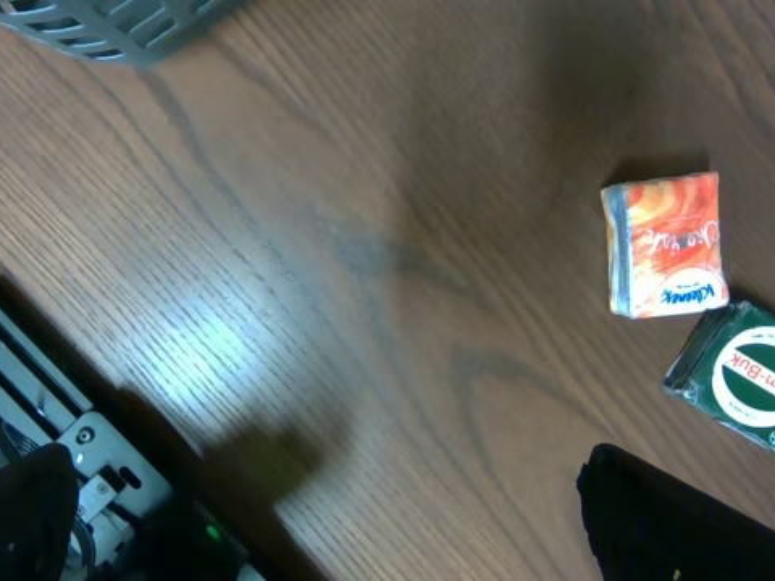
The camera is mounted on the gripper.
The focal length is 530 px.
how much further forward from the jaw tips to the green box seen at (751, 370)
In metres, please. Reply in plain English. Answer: In the gripper's forward direction, the gap from the tips to the green box measures 0.165 metres.
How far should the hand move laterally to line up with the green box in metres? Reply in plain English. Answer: The TCP must translate sideways to align with the green box, by 0.233 metres right.
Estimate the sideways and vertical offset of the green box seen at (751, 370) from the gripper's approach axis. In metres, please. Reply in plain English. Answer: The alignment correction needed for the green box seen at (751, 370) in the tool frame is 0.233 metres right and 0.090 metres down.
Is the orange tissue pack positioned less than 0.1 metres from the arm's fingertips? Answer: No
